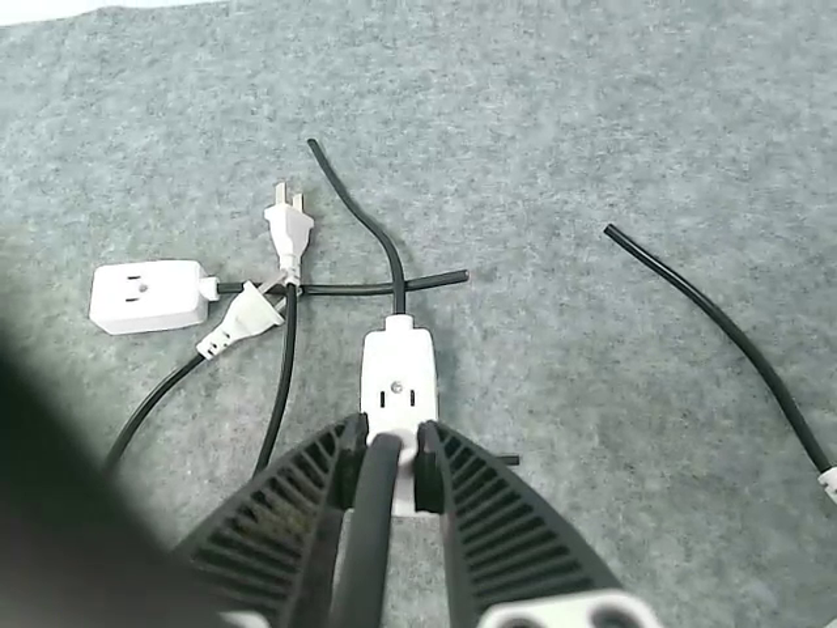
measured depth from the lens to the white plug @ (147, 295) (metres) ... 0.275
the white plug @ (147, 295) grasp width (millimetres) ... 32
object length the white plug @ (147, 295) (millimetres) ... 57
